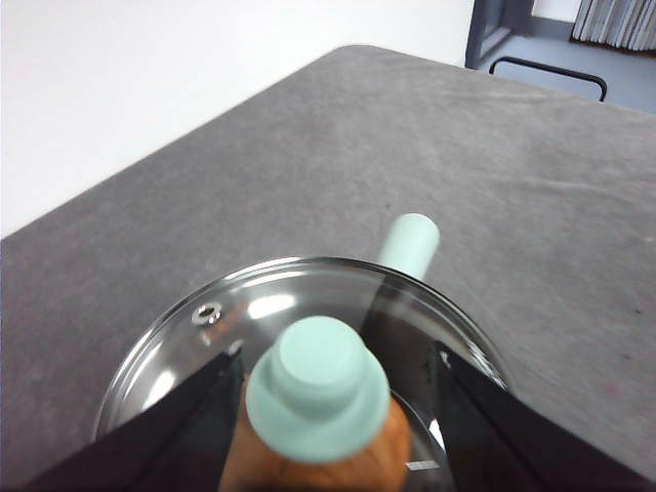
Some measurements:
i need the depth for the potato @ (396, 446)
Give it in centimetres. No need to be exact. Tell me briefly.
Depth: 19 cm.

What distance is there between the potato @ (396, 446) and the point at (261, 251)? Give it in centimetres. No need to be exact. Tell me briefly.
Around 28 cm.

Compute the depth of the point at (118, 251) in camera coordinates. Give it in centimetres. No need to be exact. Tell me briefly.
It's roughly 44 cm from the lens.

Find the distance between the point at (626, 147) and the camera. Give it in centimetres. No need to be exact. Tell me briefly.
It's roughly 58 cm from the lens.

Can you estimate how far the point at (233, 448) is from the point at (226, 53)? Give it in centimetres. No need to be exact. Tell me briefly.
I get 55 cm.

